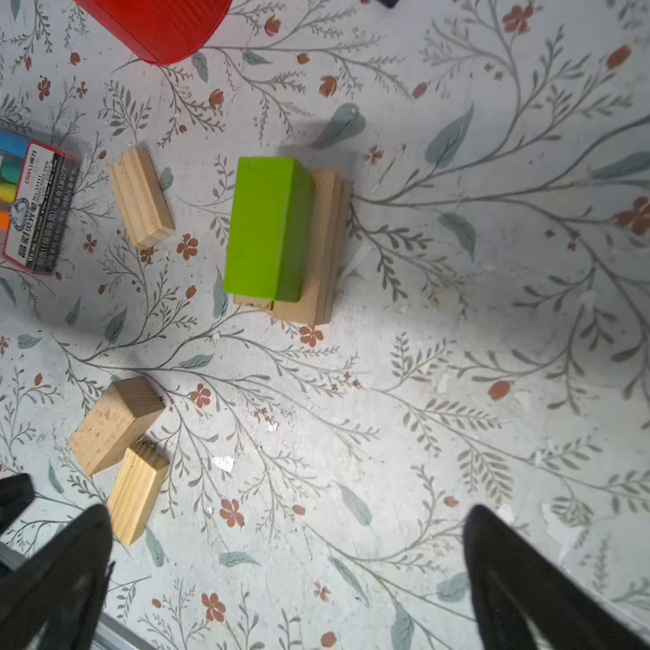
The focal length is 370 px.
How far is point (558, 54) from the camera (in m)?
0.173
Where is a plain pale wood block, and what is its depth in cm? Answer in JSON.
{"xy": [128, 407], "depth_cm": 23.7}
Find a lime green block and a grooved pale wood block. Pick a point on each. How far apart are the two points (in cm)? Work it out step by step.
Lime green block: at (272, 204), depth ≈ 16.5 cm
Grooved pale wood block: at (131, 172), depth ≈ 25.2 cm
Offset across the image ≈ 11.1 cm
Depth offset = 25.2 - 16.5 = 8.7 cm
Straight-line distance = √(offset across the image² + depth offset²) = √(11.1² + 8.7²) = 14.1 cm
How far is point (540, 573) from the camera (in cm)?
7.2
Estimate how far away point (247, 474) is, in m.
0.236
